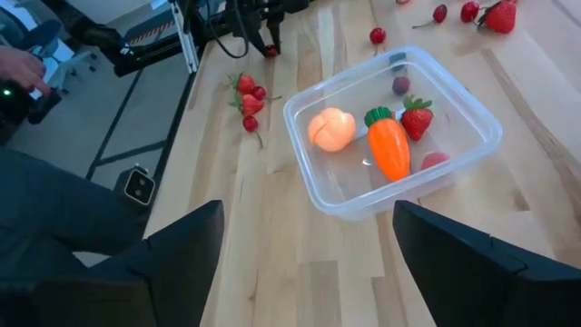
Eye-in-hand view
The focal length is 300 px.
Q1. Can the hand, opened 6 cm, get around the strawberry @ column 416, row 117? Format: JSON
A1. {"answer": true}

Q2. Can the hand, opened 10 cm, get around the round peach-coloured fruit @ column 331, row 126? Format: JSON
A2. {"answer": true}

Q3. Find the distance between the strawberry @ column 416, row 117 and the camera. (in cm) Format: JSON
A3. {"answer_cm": 31.7}

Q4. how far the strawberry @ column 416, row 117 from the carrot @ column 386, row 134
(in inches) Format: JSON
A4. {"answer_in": 1.6}

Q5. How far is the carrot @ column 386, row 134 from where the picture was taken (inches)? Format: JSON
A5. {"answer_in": 12.1}

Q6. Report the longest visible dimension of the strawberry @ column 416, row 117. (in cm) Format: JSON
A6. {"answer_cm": 4.6}

